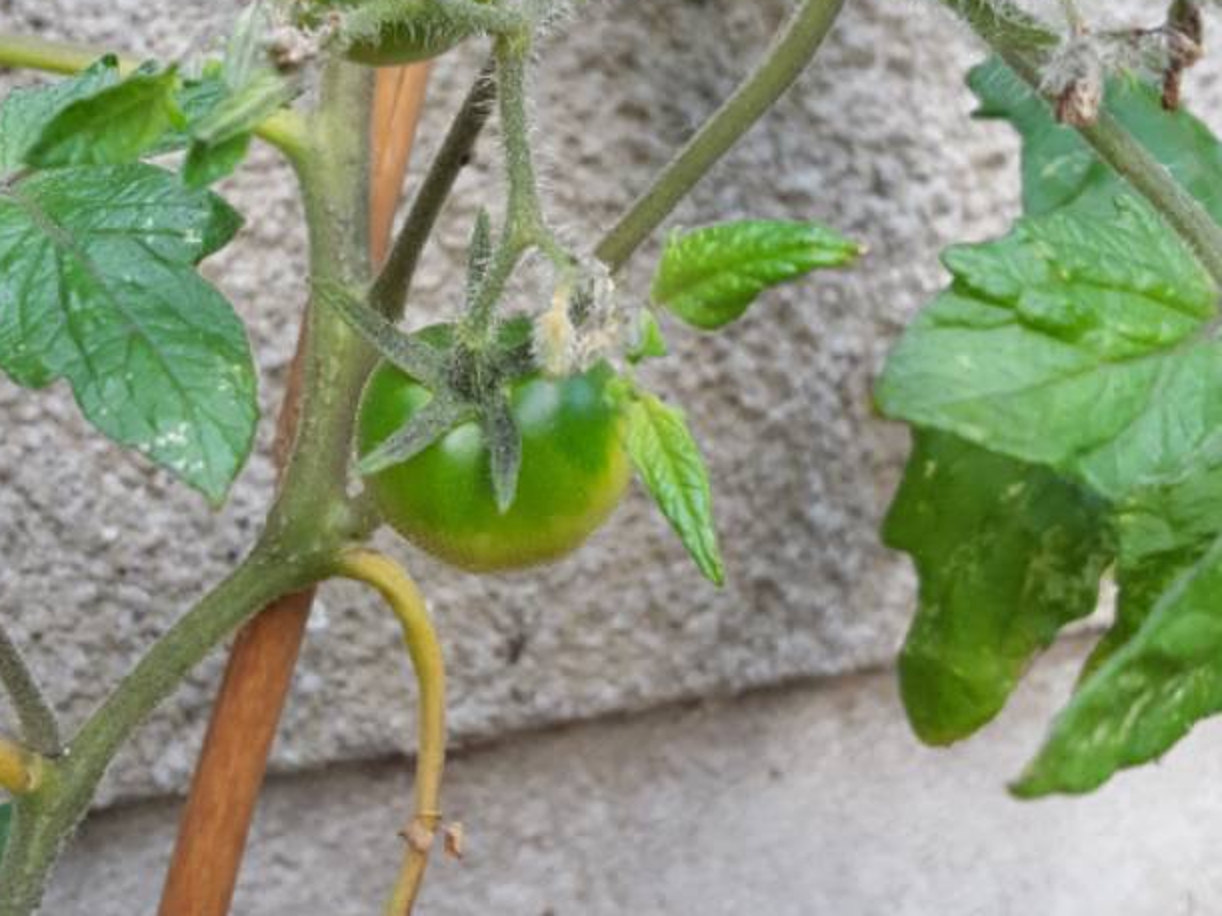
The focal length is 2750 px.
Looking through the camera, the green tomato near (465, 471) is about 33.0 centimeters away.
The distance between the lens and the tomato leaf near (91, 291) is 29.7 centimeters.
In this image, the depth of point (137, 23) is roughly 43.0 centimeters.
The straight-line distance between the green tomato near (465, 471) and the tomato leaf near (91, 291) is 5.7 centimeters.
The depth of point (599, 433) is 33.2 centimeters.
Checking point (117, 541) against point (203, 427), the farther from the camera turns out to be point (117, 541).
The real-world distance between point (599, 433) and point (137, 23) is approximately 13.1 centimeters.
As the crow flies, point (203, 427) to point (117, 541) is 14.7 centimeters.
